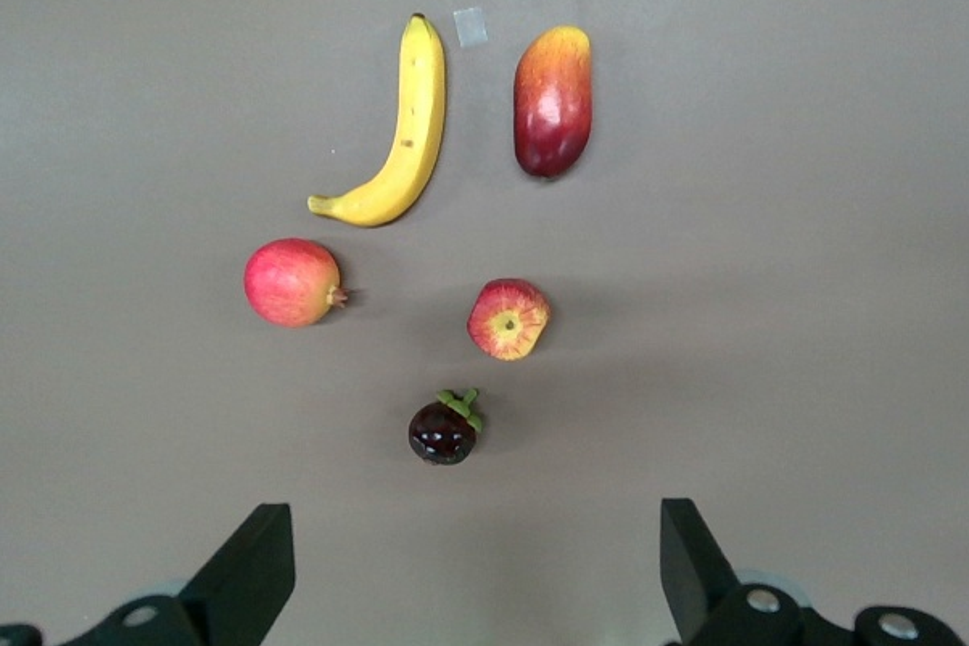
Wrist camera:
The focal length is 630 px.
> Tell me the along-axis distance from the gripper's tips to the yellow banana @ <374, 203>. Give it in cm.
It's 37.4cm.
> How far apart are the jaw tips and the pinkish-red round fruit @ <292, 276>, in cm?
Distance is 39.5cm.
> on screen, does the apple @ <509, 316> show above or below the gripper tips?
In the picture, the apple @ <509, 316> is above the gripper tips.
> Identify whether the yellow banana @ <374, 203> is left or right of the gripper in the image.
For the yellow banana @ <374, 203>, it's left.
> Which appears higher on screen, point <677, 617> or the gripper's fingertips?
The gripper's fingertips are higher in the photo.
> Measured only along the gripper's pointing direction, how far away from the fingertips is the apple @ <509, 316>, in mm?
About 355mm along the axis.
